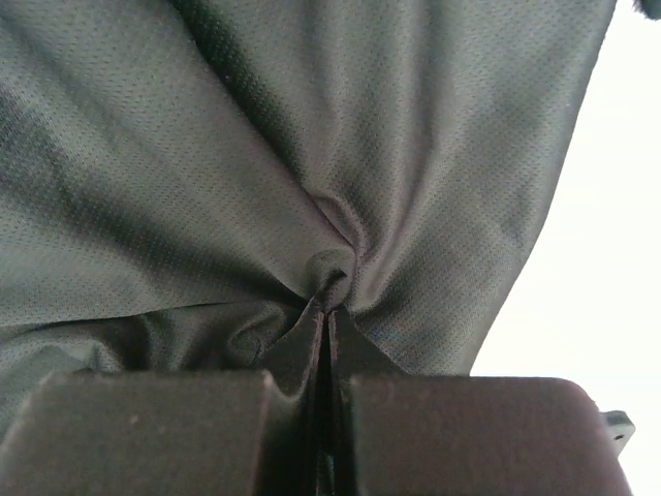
### how far away is the spot at (206, 220) from the camera in this shot
Tell me briefly.
Depth: 0.12 m.

### Depth to the spot at (303, 354), please. Answer in a sentence.
I'd estimate 0.09 m.

### Which would the camera see as farther away: the spot at (458, 101) or the spot at (211, 303)? Tell me briefly.
The spot at (211, 303), I'd say.

### The spot at (621, 330) is how far from the camera? Answer in a sentence.
Its depth is about 0.19 m.

### Estimate depth: the spot at (509, 280). Answer in a sentence.
The camera is 0.14 m from the spot at (509, 280).

### How far into the scene is the spot at (281, 266), counting from the camera? Tell me briefly.
Close to 0.13 m.

